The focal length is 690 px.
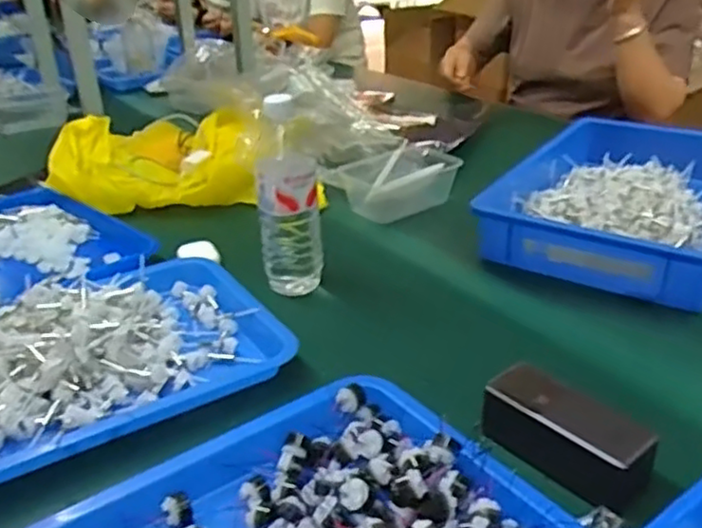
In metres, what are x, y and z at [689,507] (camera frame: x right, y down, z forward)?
(0.217, 0.156, 0.444)

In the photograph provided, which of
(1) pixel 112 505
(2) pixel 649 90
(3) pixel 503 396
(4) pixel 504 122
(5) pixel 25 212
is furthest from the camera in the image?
(2) pixel 649 90

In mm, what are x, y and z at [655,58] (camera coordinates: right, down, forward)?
(591, -398, 1342)

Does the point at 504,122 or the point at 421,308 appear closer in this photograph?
the point at 421,308

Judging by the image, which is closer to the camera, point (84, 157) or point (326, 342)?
point (326, 342)

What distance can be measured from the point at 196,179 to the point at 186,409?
0.530 metres

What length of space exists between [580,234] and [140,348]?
49.9 cm

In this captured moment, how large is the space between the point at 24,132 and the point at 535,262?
111.1 cm

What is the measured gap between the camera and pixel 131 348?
2.206 ft

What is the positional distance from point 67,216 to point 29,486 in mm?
567

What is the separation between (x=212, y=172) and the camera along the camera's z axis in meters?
1.036

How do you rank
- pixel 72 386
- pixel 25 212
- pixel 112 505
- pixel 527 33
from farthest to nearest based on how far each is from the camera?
pixel 527 33, pixel 25 212, pixel 72 386, pixel 112 505

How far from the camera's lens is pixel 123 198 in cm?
107.5

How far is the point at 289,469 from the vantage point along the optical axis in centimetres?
53.2

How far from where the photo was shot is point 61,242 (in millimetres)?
930

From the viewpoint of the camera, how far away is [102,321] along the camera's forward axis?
0.673m

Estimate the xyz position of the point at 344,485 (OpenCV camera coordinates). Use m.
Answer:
(-0.004, 0.159, 0.498)

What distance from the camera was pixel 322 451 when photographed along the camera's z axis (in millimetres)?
545

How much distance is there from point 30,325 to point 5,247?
0.331 metres

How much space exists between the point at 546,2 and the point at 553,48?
0.107 meters

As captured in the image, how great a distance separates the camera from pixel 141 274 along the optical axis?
30.17 inches

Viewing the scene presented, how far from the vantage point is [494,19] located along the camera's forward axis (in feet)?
5.426
